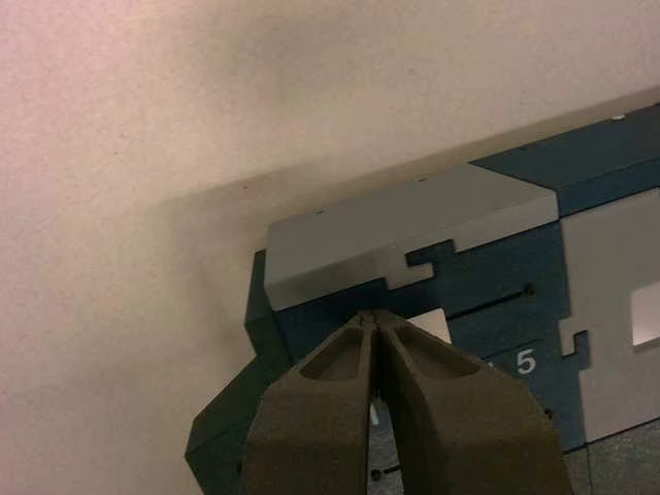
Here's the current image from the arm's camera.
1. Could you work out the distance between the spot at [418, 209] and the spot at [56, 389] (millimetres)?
Roughly 207 millimetres in a straight line.
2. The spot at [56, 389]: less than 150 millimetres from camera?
no
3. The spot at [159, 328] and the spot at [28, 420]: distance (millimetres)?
~87 millimetres
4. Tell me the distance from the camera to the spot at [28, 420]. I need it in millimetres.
Around 237 millimetres.
